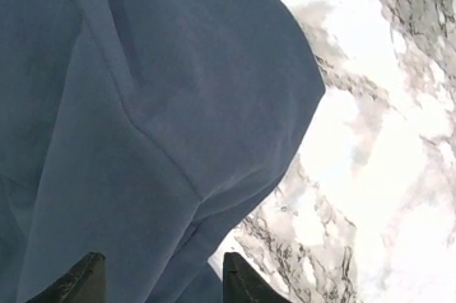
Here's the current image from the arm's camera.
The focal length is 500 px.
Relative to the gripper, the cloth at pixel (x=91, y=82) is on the left.
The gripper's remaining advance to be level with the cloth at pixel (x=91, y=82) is 7.8 centimeters.
